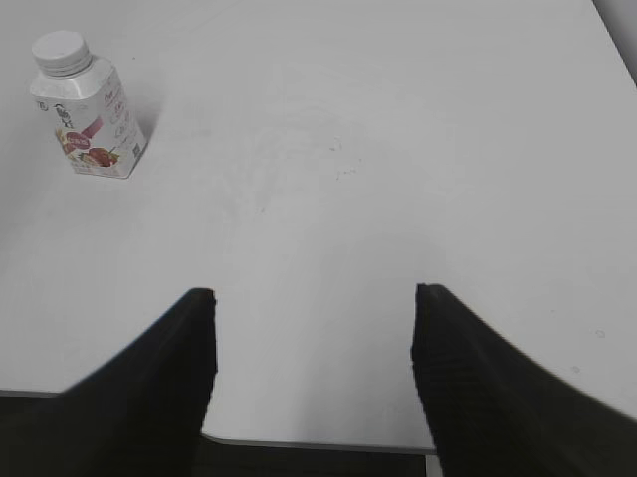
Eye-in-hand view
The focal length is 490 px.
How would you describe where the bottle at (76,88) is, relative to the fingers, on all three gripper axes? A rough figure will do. You'd move 0.18 m left, 0.01 m up and 0.30 m forward.
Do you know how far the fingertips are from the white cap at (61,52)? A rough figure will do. Roughly 0.35 m.
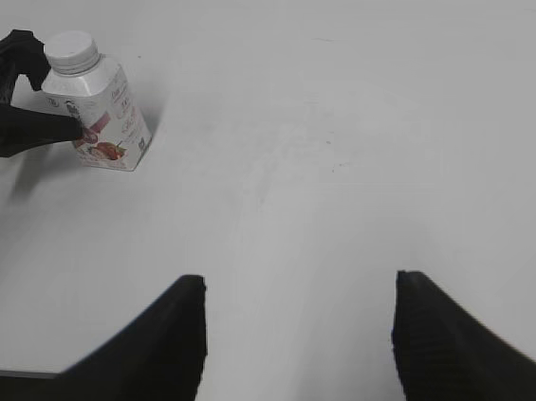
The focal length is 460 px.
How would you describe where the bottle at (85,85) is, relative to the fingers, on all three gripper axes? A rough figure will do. You'd move 0.17 m left, 0.01 m up and 0.30 m forward.
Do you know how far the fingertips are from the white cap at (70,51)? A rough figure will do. Roughly 0.35 m.
